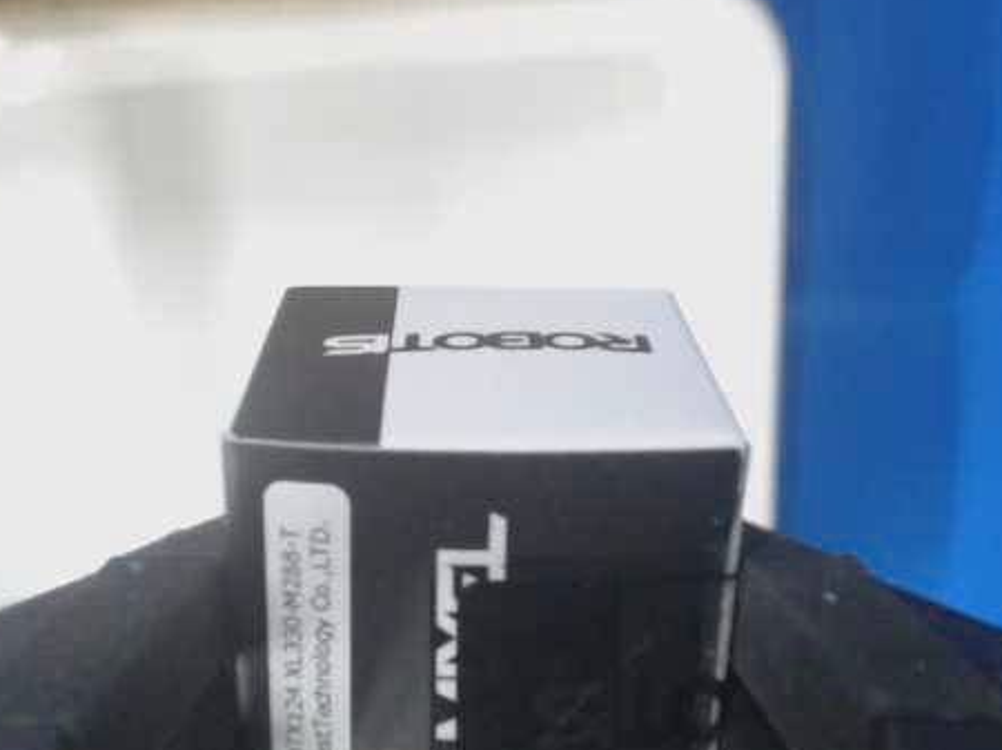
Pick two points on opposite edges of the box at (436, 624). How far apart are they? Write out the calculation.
True span ≈ 4.5 cm
Edge pixels: (239, 622), (729, 627)
Apparent span = sqrt((729 - 239)^2 + (627 - 622)^2) = 490 px
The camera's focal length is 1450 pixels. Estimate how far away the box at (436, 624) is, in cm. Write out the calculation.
Depth = focal length * true span / apparent span = 1450 * 4.5 / 490 = 13.3 cm
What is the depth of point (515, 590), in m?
0.134
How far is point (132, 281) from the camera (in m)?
0.431
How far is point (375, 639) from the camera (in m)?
0.137
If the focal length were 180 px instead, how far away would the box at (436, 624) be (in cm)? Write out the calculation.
Depth = focal length * true span / apparent span = 180 * 4.5 / 490 = 1.7 cm
